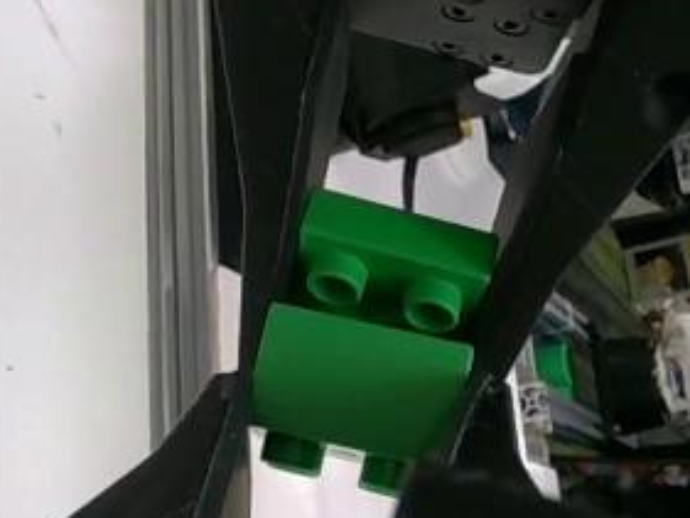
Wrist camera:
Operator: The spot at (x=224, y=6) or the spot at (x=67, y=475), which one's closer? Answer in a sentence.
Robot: Of the two, the spot at (x=67, y=475) and the spot at (x=224, y=6), the one nearest the camera is the spot at (x=224, y=6).
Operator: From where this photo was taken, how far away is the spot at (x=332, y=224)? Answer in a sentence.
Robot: The distance between the camera and the spot at (x=332, y=224) comes out to 15.6 cm.
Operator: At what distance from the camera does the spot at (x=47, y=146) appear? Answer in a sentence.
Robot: From where the picture was taken, the spot at (x=47, y=146) is about 40.8 cm away.
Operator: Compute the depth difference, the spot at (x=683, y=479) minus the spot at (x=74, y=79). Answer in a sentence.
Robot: The depth gap between the spot at (x=74, y=79) and the farther spot at (x=683, y=479) is 70.2 cm.
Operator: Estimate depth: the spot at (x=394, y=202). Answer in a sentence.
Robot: In this image, the depth of the spot at (x=394, y=202) is roughly 72.9 cm.
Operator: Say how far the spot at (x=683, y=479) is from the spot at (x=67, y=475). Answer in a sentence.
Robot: Measured point to point, the spot at (x=683, y=479) and the spot at (x=67, y=475) are 93.8 cm apart.
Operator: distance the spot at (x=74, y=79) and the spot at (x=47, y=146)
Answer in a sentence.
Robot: From the spot at (x=74, y=79) to the spot at (x=47, y=146) it is 4.4 cm.
